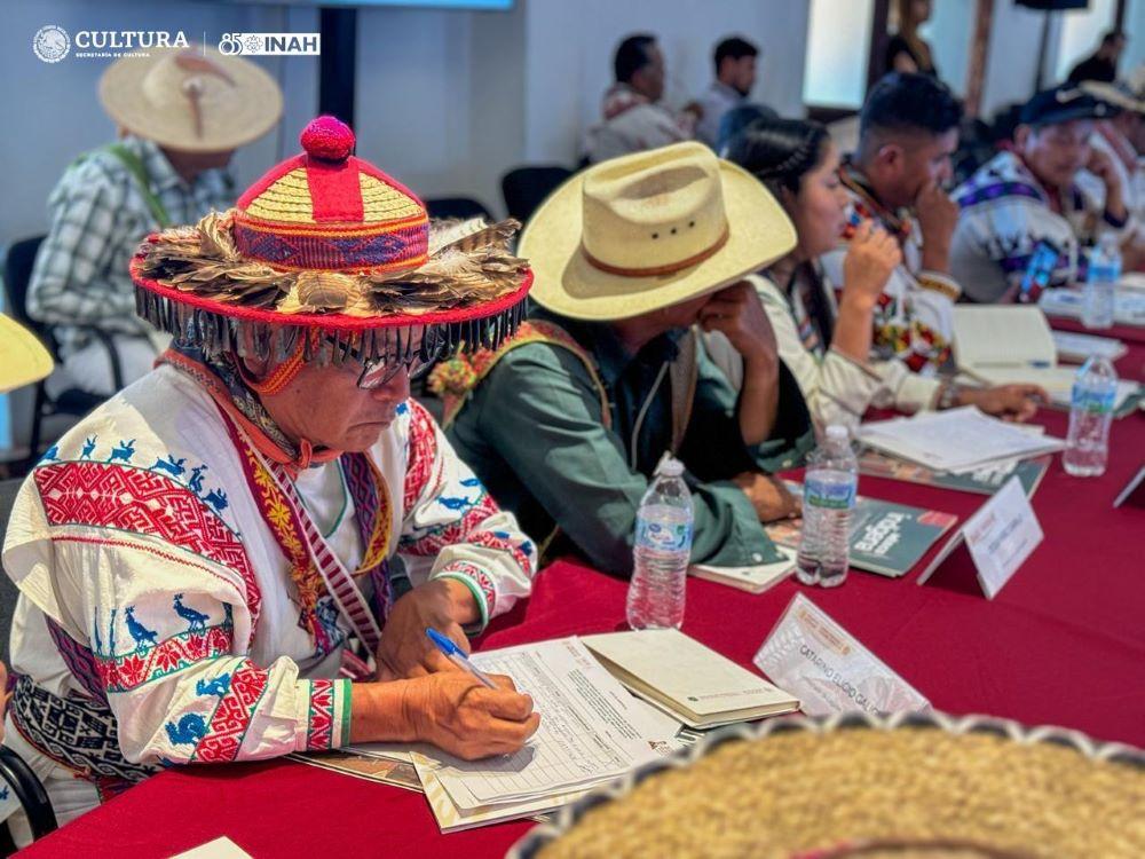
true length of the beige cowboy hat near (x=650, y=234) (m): 0.3
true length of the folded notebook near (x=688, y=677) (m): 0.2
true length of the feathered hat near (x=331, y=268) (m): 0.4
